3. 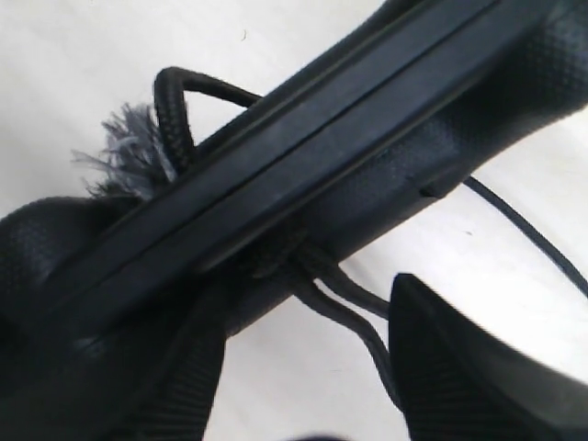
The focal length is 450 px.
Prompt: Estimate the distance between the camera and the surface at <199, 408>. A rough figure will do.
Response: 0.09 meters

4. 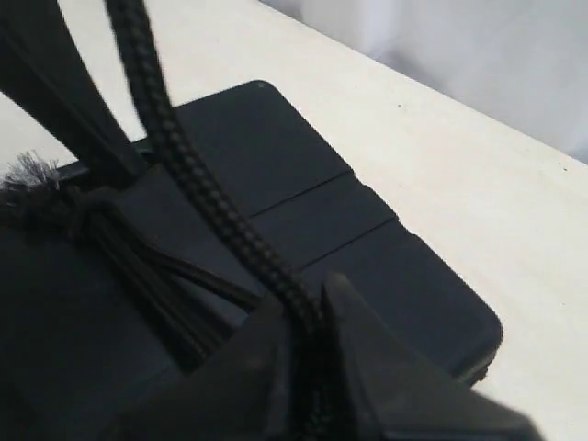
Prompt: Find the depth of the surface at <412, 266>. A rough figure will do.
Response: 0.21 meters

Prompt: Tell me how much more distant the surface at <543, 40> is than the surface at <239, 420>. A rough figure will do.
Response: 0.30 meters

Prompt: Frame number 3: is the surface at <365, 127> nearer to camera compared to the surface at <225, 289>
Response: yep

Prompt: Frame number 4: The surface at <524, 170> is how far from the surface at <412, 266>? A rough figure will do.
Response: 0.21 meters

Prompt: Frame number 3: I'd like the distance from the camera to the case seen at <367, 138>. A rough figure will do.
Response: 0.08 meters

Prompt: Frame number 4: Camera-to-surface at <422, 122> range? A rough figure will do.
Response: 0.41 meters

